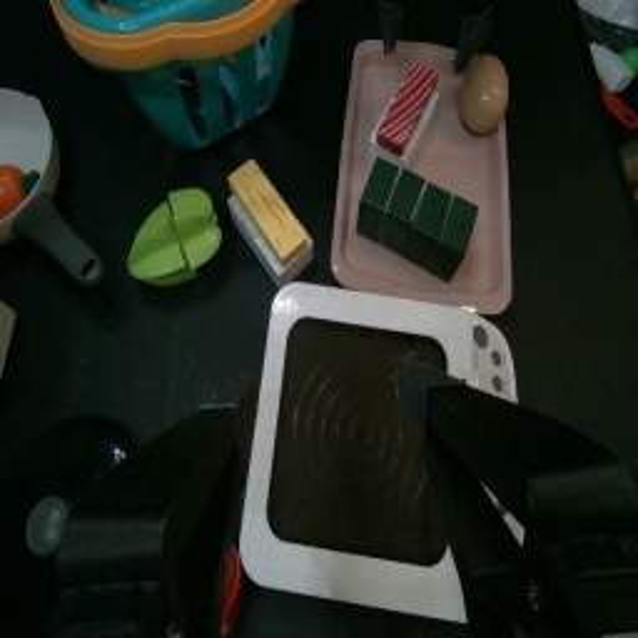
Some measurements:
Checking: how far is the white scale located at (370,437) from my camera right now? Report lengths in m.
Approximately 0.260 meters
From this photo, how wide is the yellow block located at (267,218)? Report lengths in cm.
Approximately 4.1 centimeters
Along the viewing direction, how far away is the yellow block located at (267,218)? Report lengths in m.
Approximately 0.313 meters
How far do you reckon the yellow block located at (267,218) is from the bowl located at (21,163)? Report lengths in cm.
Approximately 24.7 centimeters
